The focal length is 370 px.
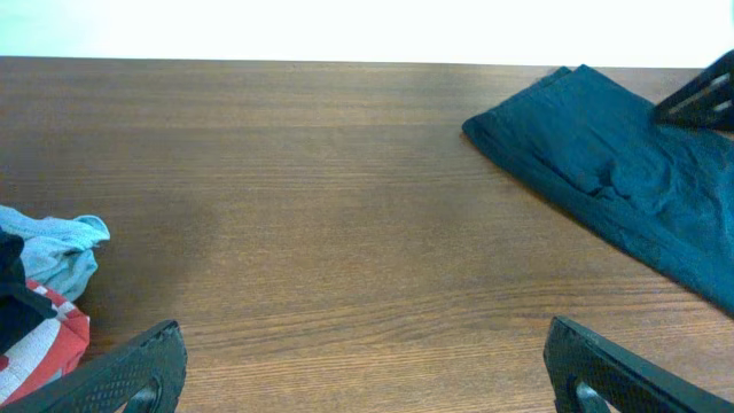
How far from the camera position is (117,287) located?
1.052 feet

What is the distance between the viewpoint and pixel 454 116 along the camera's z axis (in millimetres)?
509

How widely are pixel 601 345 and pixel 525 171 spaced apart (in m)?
0.415

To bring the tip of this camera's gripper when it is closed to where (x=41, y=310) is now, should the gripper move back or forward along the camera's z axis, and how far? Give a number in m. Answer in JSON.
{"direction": "forward", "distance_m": 0.124}

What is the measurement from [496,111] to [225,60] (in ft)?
1.292

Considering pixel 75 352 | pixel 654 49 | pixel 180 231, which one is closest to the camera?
pixel 75 352

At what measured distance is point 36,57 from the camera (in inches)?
19.64

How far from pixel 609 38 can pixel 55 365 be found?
781mm

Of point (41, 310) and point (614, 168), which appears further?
point (614, 168)

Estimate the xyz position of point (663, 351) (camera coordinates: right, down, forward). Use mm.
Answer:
(269, 131, 335)

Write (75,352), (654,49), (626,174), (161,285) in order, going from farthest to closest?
(654,49), (626,174), (161,285), (75,352)

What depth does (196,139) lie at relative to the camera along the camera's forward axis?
0.436 metres

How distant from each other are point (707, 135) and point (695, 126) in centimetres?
29.5

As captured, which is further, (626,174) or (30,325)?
(626,174)

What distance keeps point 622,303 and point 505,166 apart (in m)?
0.191

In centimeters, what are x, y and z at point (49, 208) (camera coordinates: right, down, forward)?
(-31.2, 0.1, 36.1)

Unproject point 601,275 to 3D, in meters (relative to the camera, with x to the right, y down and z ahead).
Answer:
(0.238, 0.070, 0.378)

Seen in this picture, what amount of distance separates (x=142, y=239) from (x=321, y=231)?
169mm

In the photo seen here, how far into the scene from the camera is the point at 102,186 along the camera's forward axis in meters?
0.383

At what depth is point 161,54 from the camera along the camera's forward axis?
1.708 feet

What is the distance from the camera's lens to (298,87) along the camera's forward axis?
1.686 feet

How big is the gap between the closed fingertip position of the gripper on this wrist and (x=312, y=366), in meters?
0.227

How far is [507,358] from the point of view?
31.7cm

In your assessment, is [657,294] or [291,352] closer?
[291,352]

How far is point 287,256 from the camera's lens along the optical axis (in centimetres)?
35.6

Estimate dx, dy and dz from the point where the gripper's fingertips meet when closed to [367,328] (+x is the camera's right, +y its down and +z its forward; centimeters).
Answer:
(0.0, 7.1, 22.6)

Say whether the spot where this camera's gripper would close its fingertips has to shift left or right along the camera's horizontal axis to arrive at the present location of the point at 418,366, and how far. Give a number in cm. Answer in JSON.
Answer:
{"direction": "right", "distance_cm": 4.2}
